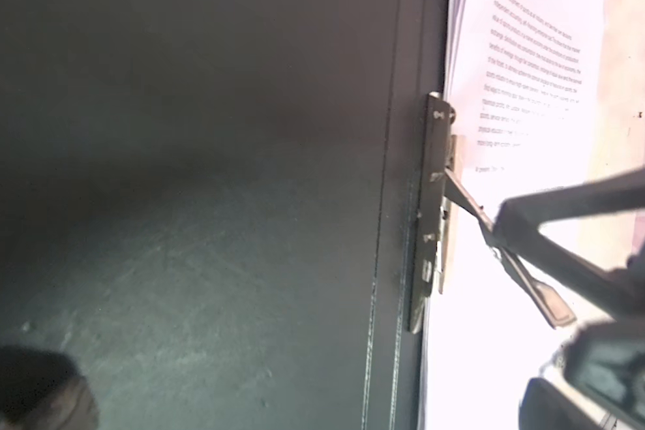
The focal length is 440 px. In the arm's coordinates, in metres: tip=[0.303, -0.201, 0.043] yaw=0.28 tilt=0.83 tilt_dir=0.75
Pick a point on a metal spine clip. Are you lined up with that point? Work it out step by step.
Metal spine clip: pixel (431, 209)
Where the gripper would land if lowered straight down: (205, 340)
Offset right in the picture ≈ 0.108 m
Offset up in the picture ≈ 0.017 m
Picture right, in the arm's axes = (cos(yaw), sin(yaw)) = (cos(0.28), sin(0.28)) = (0.961, 0.276)
Picture up, in the arm's axes = (-sin(yaw), cos(yaw)) = (-0.276, 0.961)
Move = offset right × picture right + offset up × picture up = 0.108 × (0.961, 0.276) + 0.017 × (-0.276, 0.961) = (0.099, 0.046) m
Target = tip + move = (0.303, -0.201) + (0.099, 0.046) = (0.402, -0.155) m
Length of the move = √(0.099² + 0.046²) = 0.109 m
Lined up (within 0.02 m)? 0.109 ≥ 0.02, so no
